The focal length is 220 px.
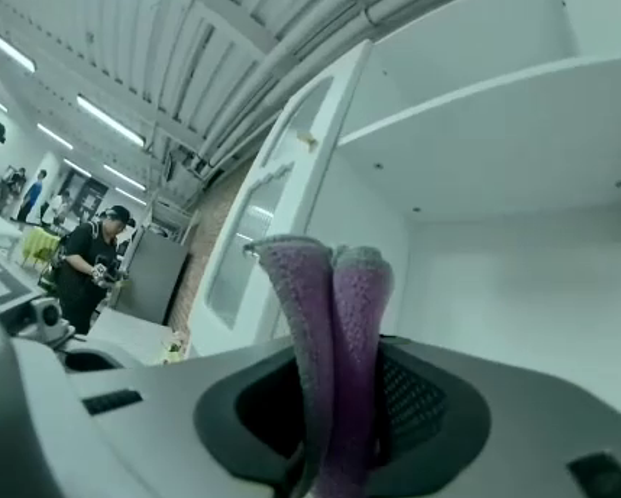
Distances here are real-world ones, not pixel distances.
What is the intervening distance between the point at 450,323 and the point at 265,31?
75.69 inches

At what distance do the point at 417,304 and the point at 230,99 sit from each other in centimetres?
238.4

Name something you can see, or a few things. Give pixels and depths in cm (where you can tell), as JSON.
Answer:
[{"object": "person", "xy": [99, 258]}, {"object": "cloth", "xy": [335, 359], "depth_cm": 8.5}]

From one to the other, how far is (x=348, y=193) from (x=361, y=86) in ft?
0.689

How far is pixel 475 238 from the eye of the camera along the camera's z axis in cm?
30.1

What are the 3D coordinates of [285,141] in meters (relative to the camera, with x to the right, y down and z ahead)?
(-0.055, -0.218, 0.414)

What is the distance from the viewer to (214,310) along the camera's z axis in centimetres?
34.3

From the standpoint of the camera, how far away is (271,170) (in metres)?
0.372

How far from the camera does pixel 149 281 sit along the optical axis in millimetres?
2006

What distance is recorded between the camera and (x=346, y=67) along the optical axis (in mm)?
333

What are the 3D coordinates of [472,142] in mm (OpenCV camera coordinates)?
(171, -112, 176)

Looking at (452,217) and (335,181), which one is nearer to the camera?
(335,181)

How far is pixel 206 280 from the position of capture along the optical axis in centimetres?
41.4

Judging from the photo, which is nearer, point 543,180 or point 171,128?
point 543,180

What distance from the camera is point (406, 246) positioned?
1.259 feet

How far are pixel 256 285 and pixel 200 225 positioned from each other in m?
2.657

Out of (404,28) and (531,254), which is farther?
(404,28)

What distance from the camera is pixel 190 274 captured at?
201.7 centimetres
